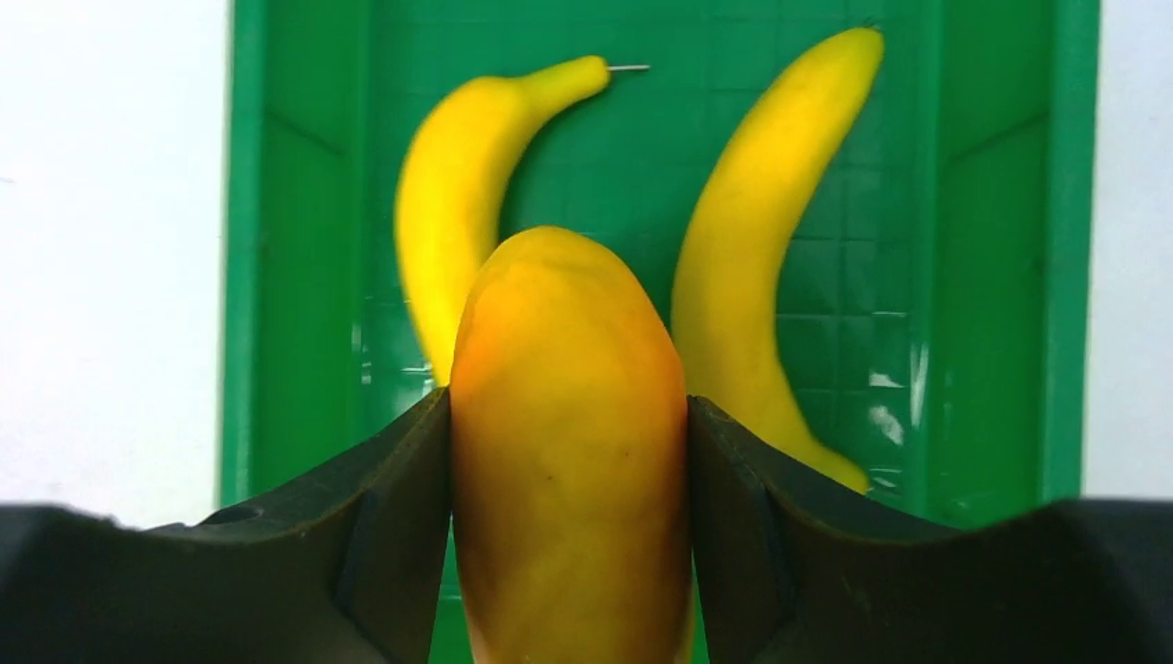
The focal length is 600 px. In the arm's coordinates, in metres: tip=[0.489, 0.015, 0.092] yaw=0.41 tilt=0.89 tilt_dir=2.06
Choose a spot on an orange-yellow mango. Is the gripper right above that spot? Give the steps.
Orange-yellow mango: pixel (569, 443)
Spot straight below the gripper: (569, 404)
Error right in the picture ≈ 0.005 m
Error up in the picture ≈ -0.002 m
Picture right, in the arm's axes = (cos(yaw), sin(yaw)) = (cos(0.41), sin(0.41)) = (0.917, 0.399)
Picture up, in the arm's axes = (-sin(yaw), cos(yaw)) = (-0.399, 0.917)
Move = error right · picture right + error up · picture up = 0.005 · (0.917, 0.399) + (-0.002) · (-0.399, 0.917) = (0.005, 0.000) m
Target = tip + move = (0.489, 0.015) + (0.005, 0.000) = (0.494, 0.015) m
Distance to move = √(0.005² + 0.000²) = 0.005 m
Lined up (within 0.02 m)? 0.005 < 0.02, so yes
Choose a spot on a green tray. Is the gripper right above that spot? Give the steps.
Green tray: pixel (298, 249)
Spot straight below the gripper: (569, 404)
Error right in the picture ≈ -0.094 m
Error up in the picture ≈ 0.045 m
Picture right, in the arm's axes = (cos(yaw), sin(yaw)) = (cos(0.41), sin(0.41)) = (0.917, 0.399)
Picture up, in the arm's axes = (-sin(yaw), cos(yaw)) = (-0.399, 0.917)
Move = error right · picture right + error up · picture up = -0.094 · (0.917, 0.399) + 0.045 · (-0.399, 0.917) = (-0.104, 0.004) m
Target = tip + move = (0.489, 0.015) + (-0.104, 0.004) = (0.385, 0.019) m
Distance to move = √((-0.104)² + 0.004²) = 0.104 m
Lined up (within 0.02 m)? 0.104 ≥ 0.02, so no
